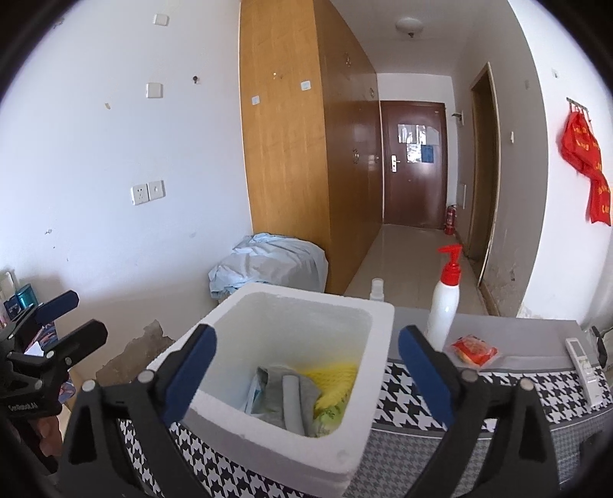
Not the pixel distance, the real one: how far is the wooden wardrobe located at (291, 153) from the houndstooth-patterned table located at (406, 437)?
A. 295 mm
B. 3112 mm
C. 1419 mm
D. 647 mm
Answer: C.
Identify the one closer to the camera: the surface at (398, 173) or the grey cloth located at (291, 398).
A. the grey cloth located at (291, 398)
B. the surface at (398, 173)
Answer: A.
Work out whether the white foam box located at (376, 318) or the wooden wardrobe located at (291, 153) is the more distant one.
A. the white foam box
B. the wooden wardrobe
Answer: B.
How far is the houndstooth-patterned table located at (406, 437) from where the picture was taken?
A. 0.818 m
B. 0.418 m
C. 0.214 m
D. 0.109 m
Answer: C.
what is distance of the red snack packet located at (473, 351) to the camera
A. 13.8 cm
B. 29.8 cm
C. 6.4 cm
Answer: B.
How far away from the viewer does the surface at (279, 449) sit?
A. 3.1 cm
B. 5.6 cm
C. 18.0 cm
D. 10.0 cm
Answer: D.
